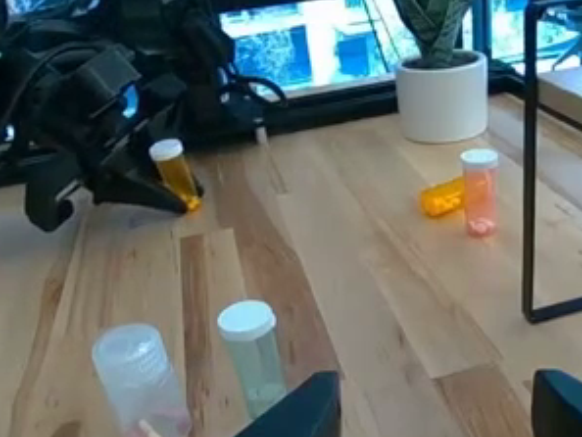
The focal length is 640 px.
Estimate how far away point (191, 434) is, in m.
0.335
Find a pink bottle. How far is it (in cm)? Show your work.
Position in the image: (481, 159)
Edges: (480, 149), (480, 236)
Apparent size = 236 − 149 = 87 px
Real size ≈ 6.6 cm
Depth = focal length × real size ÷ apparent size = 640 × 6.6 ÷ 87 = 48.6 cm
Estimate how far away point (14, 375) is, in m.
0.390
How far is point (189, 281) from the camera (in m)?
0.470
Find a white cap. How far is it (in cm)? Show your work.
Position in the image: (245, 318)
Edges: (218, 320), (275, 320)
Apparent size = 275 − 218 = 57 px
Real size ≈ 2.9 cm
Depth = focal length × real size ÷ apparent size = 640 × 2.9 ÷ 57 = 32.6 cm
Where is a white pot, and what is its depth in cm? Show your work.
Position in the image: (441, 97)
Edges: (398, 97), (486, 97)
Apparent size = 486 − 398 = 88 px
Real size ≈ 9.1 cm
Depth = focal length × real size ÷ apparent size = 640 × 9.1 ÷ 88 = 66.2 cm
